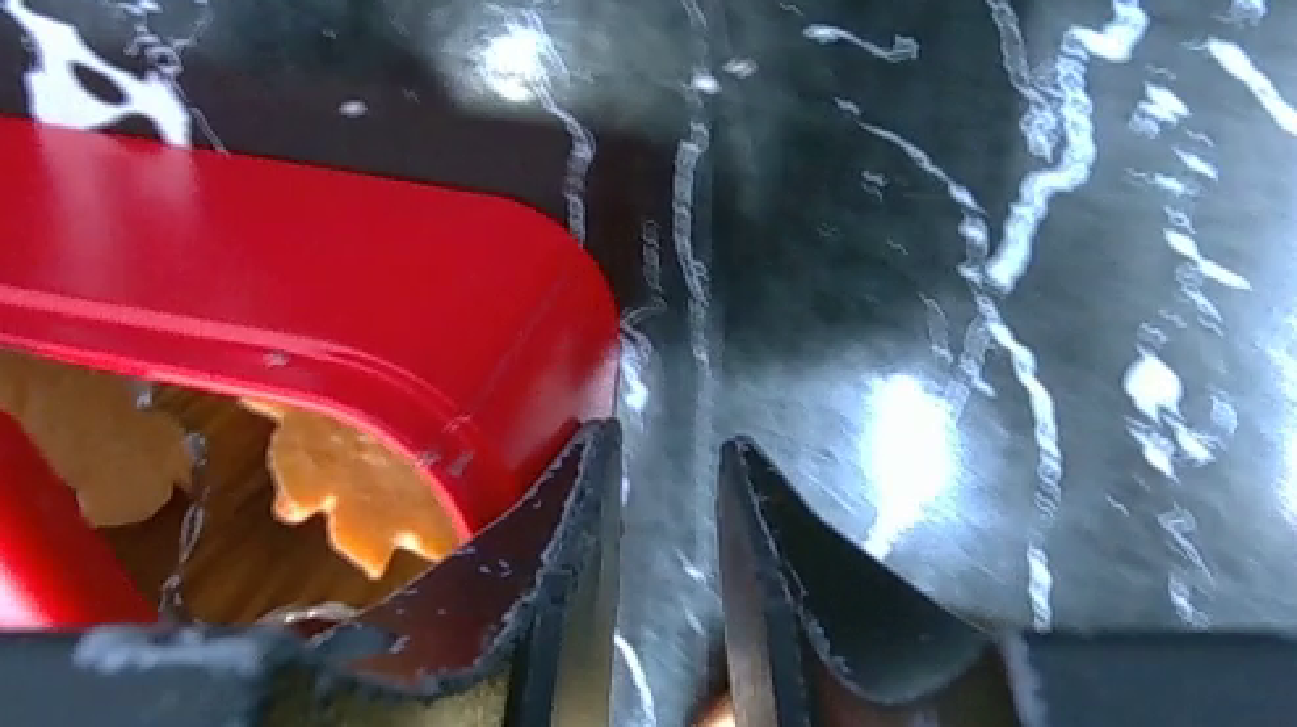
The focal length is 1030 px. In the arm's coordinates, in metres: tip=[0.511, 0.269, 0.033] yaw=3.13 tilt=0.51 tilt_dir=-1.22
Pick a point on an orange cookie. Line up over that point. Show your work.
Orange cookie: at (122, 452)
Going straight down, the gripper lands at: (684, 392)
Gap right in the picture ≈ -0.083 m
Gap up in the picture ≈ -0.005 m
Picture right, in the arm's axes = (cos(yaw), sin(yaw)) = (cos(3.13), sin(3.13)) = (-1.000, 0.012)
Picture up, in the arm's axes = (-sin(yaw), cos(yaw)) = (-0.012, -1.000)
Move = gap right × picture right + gap up × picture up = -0.083 × (-1.000, 0.012) + (-0.005) × (-0.012, -1.000) = (0.083, 0.004) m
New position = tip + move = (0.511, 0.269) + (0.083, 0.004) = (0.594, 0.273) m
Length of the move = √(0.083² + 0.004²) = 0.083 m
Already lined up (within 0.02 m)? 0.083 ≥ 0.02, so no
